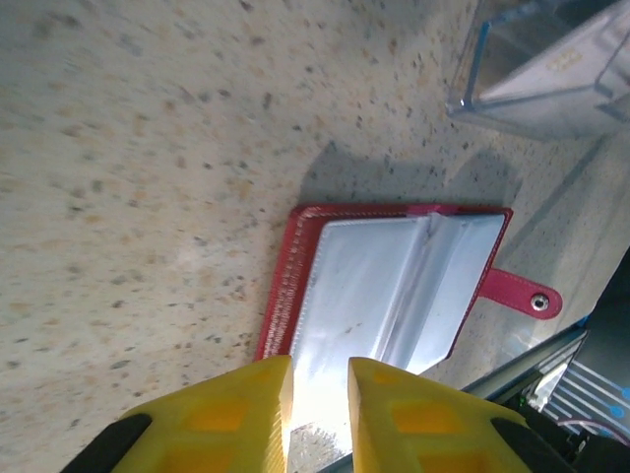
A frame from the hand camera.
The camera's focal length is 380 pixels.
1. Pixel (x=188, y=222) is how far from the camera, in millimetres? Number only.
100
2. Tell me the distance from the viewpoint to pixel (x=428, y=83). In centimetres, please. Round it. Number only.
14
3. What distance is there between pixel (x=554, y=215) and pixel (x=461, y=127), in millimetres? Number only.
172
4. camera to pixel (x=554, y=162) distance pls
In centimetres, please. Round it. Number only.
24
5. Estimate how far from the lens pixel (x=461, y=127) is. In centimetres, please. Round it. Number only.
16
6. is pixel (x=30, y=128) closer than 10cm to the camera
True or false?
true
